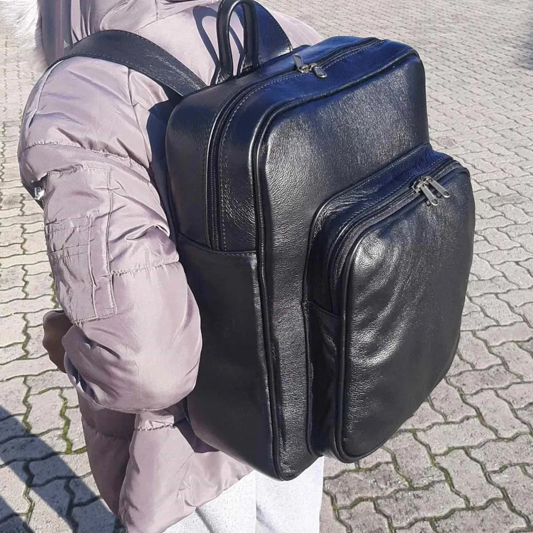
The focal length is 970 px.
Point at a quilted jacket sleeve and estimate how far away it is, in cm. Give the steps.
Position in the image: (110, 239)
Edges: (69, 60), (149, 410)
Span in the image = sqrt((149 - 69)^2 + (410 - 60)^2) = 359 px
Real span: about 38.7 cm
Depth = focal length * real span / span in the image = 970 * 38.7 / 359 = 104.6 cm
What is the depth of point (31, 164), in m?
1.029
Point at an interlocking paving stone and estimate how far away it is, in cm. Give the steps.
Position in the image: (364, 484)
Edges: (328, 490), (402, 478)
Span in the image = sqrt((402 - 328)^2 + (490 - 478)^2) = 75 px
Real span: about 15.9 cm
Depth = focal length * real span / span in the image = 970 * 15.9 / 75 = 205.6 cm
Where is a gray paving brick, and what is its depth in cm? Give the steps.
Position in the image: (420, 504)
Edges: (382, 511), (460, 497)
Span in the image = sqrt((460 - 382)^2 + (511 - 497)^2) = 79 px
Real span: about 16.5 cm
Depth = focal length * real span / span in the image = 970 * 16.5 / 79 = 202.6 cm
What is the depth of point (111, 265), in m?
1.023
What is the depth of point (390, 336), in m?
1.163
